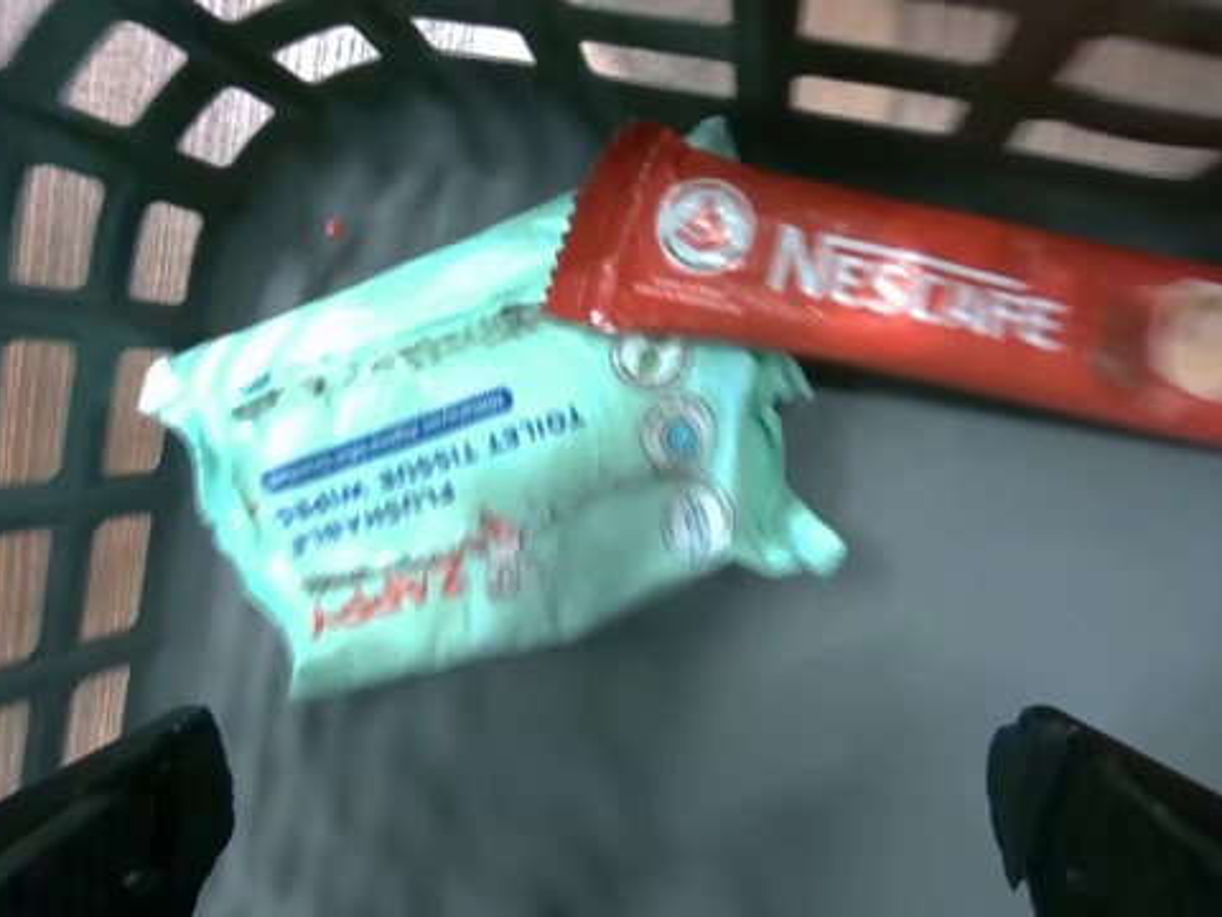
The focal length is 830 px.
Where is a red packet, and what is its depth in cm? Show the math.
Pixel: (734, 253)
Endpoints: (991, 393), (1027, 228)
Size in pixels = sqrt((1027 - 991)^2 + (393 - 228)^2) = 169 px
True size ≈ 2.6 cm
Distance = focal length * true size / size in pixels = 830 * 2.6 / 169 = 12.8 cm
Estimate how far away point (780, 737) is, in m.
0.16
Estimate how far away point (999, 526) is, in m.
0.15
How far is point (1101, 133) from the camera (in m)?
0.12
